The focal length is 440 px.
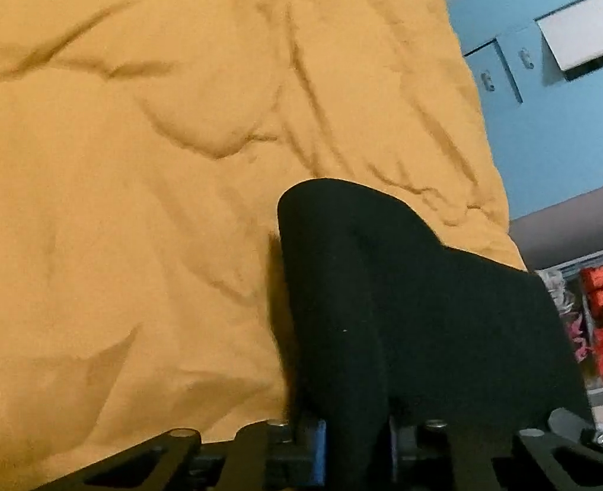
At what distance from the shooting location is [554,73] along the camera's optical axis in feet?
3.696

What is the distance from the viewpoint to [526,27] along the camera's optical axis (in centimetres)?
122.0

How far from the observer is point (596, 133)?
1009mm

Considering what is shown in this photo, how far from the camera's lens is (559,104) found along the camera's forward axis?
1103mm

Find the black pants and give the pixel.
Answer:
[419, 319]

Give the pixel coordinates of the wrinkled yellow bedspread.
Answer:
[93,170]

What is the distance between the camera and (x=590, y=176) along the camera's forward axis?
1.009 meters

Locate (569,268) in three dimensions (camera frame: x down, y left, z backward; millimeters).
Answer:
(55, -836, -1205)

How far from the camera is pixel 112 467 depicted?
0.075 m

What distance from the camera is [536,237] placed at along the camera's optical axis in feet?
4.048

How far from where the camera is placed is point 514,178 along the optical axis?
1.184m
